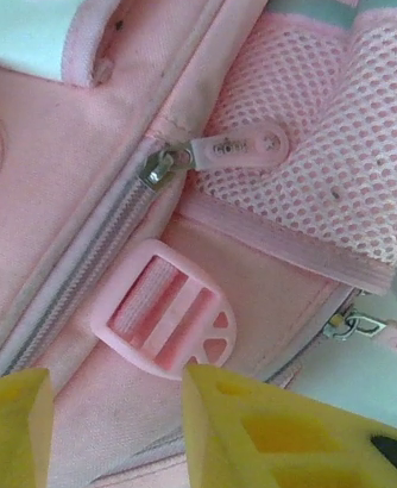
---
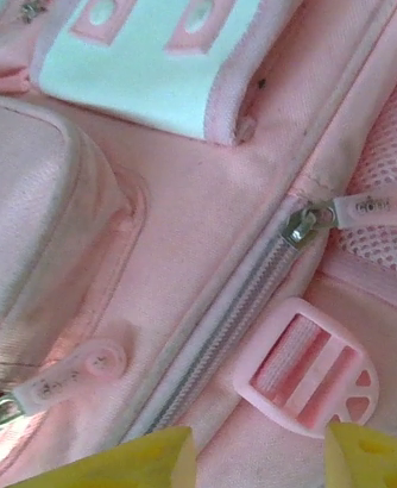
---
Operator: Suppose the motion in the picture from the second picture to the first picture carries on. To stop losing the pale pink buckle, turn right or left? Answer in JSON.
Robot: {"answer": "left"}
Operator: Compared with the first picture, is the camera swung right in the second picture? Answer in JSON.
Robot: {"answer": "no"}
